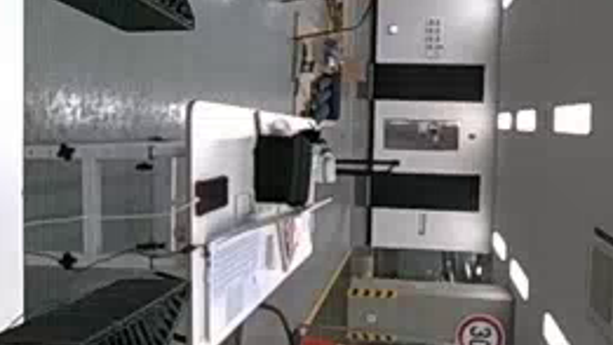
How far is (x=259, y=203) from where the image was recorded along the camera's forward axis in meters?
1.564

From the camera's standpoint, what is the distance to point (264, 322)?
435.0 cm

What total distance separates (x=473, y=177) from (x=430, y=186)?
0.846m

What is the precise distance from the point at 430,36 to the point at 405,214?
3552mm

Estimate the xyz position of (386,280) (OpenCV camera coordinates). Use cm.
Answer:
(132.0, 176.2, 825.9)

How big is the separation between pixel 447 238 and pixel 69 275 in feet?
28.579

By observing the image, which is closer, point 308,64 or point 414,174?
point 308,64

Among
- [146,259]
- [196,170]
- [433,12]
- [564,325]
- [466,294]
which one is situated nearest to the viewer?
[196,170]

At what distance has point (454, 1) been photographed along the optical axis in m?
9.392

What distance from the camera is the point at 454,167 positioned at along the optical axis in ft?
31.875

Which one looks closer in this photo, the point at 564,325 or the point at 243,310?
the point at 243,310

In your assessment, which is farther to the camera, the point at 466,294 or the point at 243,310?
the point at 466,294

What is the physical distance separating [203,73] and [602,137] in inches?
130.78

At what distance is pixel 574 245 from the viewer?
4.736 metres

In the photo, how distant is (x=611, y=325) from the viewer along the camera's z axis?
3739 mm

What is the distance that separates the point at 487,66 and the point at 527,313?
4.865 meters

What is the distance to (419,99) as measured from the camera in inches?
385.86

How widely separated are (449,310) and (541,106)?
3.458 m

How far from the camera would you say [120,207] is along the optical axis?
215.2 centimetres

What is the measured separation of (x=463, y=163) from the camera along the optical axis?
31.685ft

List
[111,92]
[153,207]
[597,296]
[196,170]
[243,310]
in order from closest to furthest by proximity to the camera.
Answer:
[196,170]
[243,310]
[111,92]
[153,207]
[597,296]

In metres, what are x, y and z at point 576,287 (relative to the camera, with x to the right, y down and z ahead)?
(2.610, 1.121, 4.649)

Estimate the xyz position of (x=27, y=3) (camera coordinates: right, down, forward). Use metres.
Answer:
(-0.846, -0.520, 1.647)
